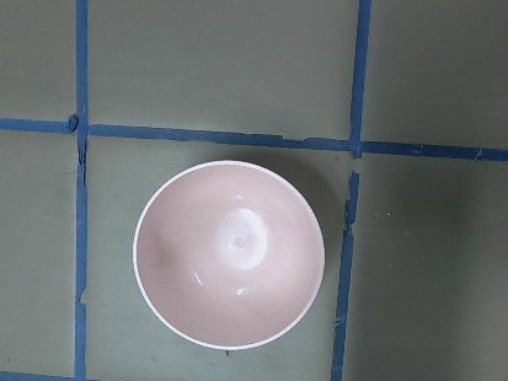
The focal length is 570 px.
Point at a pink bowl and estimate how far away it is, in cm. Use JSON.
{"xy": [230, 248], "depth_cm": 50.5}
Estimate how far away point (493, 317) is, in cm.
50.5
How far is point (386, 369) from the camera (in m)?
0.52
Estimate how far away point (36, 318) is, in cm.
53.1
